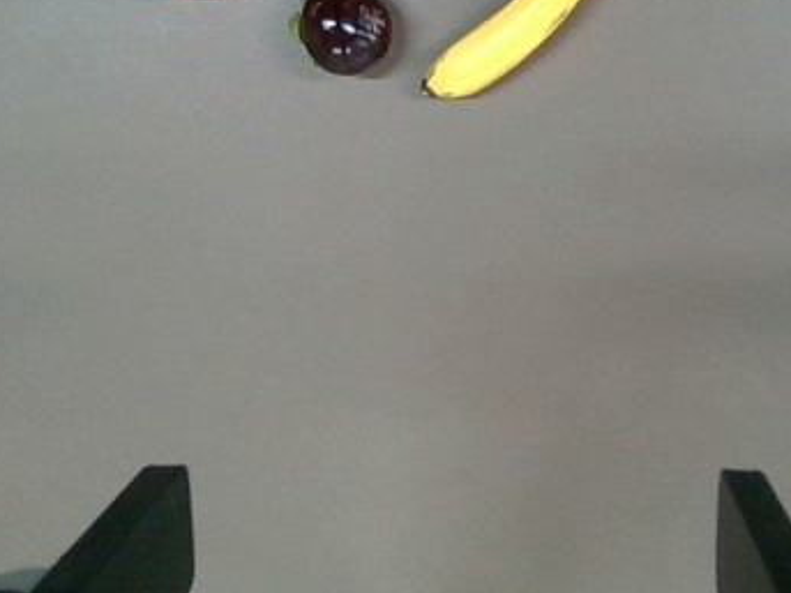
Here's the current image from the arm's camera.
If the gripper closed right now aiming at the dark plum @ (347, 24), on which side of the dark plum, from the camera's view, would the gripper close, right or left?
Options: right | left
Answer:
right
An arrow drawn on the photo from the yellow banana to the dark plum points which way horizontally, left or right?
Options: right | left
Answer:
left
